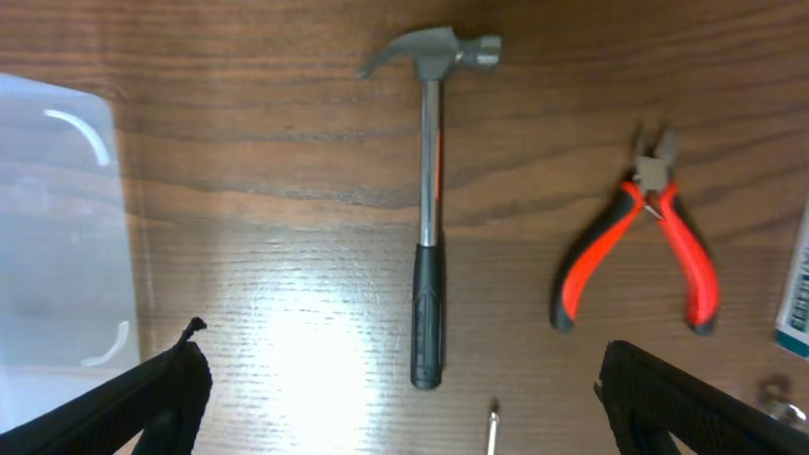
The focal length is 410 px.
**Say how far the tool tip is from the small screwdriver box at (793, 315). (in cm)**
Roughly 22.6 centimeters

